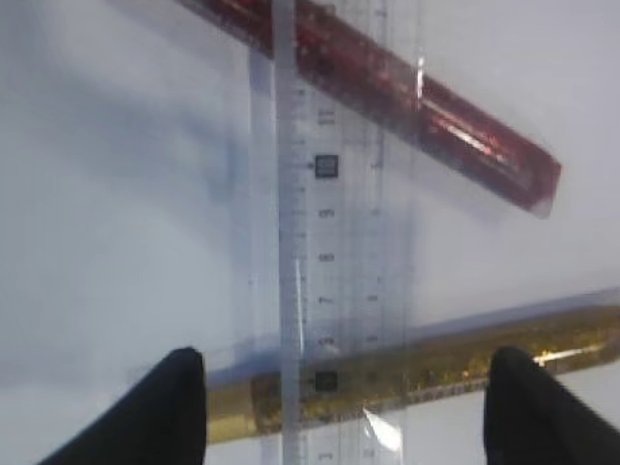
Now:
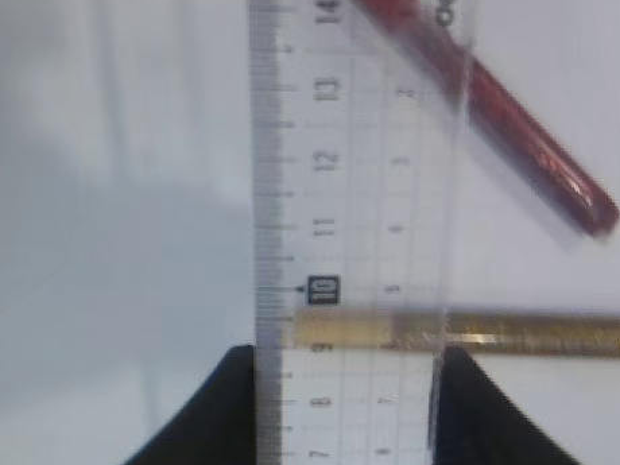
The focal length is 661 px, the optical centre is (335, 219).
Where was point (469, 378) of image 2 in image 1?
on the gripper
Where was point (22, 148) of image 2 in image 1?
out of view
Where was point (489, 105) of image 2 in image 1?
[321, 62]
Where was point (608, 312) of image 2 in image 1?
[566, 297]
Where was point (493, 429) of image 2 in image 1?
on the gripper
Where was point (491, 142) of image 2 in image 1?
[348, 105]
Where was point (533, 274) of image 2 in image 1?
[450, 273]
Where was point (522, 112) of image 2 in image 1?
[376, 61]
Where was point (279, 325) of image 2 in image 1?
moved
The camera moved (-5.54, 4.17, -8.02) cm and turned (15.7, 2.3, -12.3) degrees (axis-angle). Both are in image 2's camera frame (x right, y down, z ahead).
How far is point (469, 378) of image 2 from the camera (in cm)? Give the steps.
In image 1: it moves with the camera, so can't triangulate
Estimated depth ≈ 10.3 cm
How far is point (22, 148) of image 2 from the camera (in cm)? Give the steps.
In image 1: out of view, so can't triangulate
Estimated depth ≈ 21.4 cm
